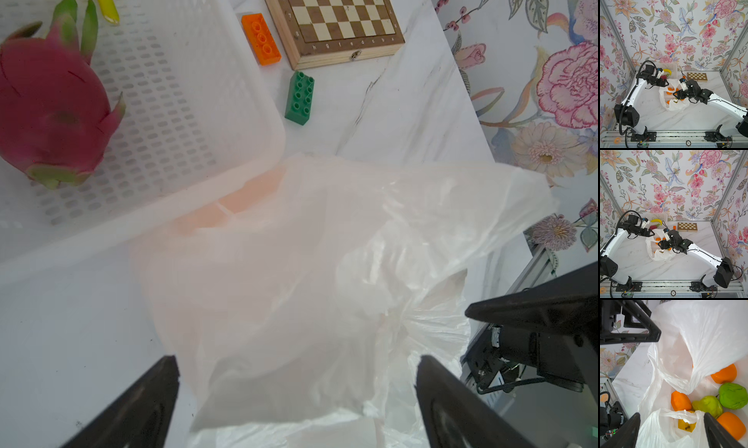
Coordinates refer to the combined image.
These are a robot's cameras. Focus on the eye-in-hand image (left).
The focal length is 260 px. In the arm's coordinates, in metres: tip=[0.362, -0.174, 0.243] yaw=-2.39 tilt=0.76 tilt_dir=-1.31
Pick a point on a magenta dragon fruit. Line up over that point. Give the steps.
Magenta dragon fruit: at (39, 108)
Where the gripper would land: (212, 307)
Offset right in the picture ≈ -0.139 m
Offset up in the picture ≈ 0.145 m
Picture right, in the arm's axes = (cos(yaw), sin(yaw)) = (cos(-2.39), sin(-2.39)) = (-0.731, -0.683)
Picture up, in the arm's axes = (-sin(yaw), cos(yaw)) = (0.683, -0.731)
Move = offset right × picture right + offset up × picture up = -0.139 × (-0.731, -0.683) + 0.145 × (0.683, -0.731) = (0.201, -0.011) m
New position = tip + move = (0.362, -0.174) + (0.201, -0.011) = (0.563, -0.185) m
Distance to move = √(0.201² + (-0.011)²) = 0.201 m
Already lined up (within 0.02 m)? 0.201 ≥ 0.02, so no
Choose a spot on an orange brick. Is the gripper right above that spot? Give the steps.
Orange brick: at (261, 39)
Where the gripper would land: (212, 307)
Offset right in the picture ≈ 0.046 m
Offset up in the picture ≈ 0.344 m
Picture right, in the arm's axes = (cos(yaw), sin(yaw)) = (cos(-2.39), sin(-2.39)) = (-0.731, -0.683)
Picture up, in the arm's axes = (-sin(yaw), cos(yaw)) = (0.683, -0.731)
Move = offset right × picture right + offset up × picture up = 0.046 × (-0.731, -0.683) + 0.344 × (0.683, -0.731) = (0.201, -0.283) m
New position = tip + move = (0.362, -0.174) + (0.201, -0.283) = (0.563, -0.457) m
Distance to move = √(0.201² + (-0.283)²) = 0.347 m
Lined up (within 0.02 m)? 0.347 ≥ 0.02, so no
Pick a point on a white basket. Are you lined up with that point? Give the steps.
White basket: at (188, 120)
Where the gripper would land: (212, 307)
Offset right in the picture ≈ -0.041 m
Offset up in the picture ≈ 0.207 m
Picture right, in the arm's axes = (cos(yaw), sin(yaw)) = (cos(-2.39), sin(-2.39)) = (-0.731, -0.683)
Picture up, in the arm's axes = (-sin(yaw), cos(yaw)) = (0.683, -0.731)
Move = offset right × picture right + offset up × picture up = -0.041 × (-0.731, -0.683) + 0.207 × (0.683, -0.731) = (0.171, -0.123) m
New position = tip + move = (0.362, -0.174) + (0.171, -0.123) = (0.533, -0.297) m
Distance to move = √(0.171² + (-0.123)²) = 0.211 m
Lined up (within 0.02 m)? 0.211 ≥ 0.02, so no
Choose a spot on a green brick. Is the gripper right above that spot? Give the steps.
Green brick: at (300, 98)
Where the gripper would land: (212, 307)
Offset right in the picture ≈ 0.101 m
Offset up in the picture ≈ 0.264 m
Picture right, in the arm's axes = (cos(yaw), sin(yaw)) = (cos(-2.39), sin(-2.39)) = (-0.731, -0.683)
Picture up, in the arm's axes = (-sin(yaw), cos(yaw)) = (0.683, -0.731)
Move = offset right × picture right + offset up × picture up = 0.101 × (-0.731, -0.683) + 0.264 × (0.683, -0.731) = (0.106, -0.262) m
New position = tip + move = (0.362, -0.174) + (0.106, -0.262) = (0.468, -0.436) m
Distance to move = √(0.106² + (-0.262)²) = 0.283 m
Lined up (within 0.02 m)? 0.283 ≥ 0.02, so no
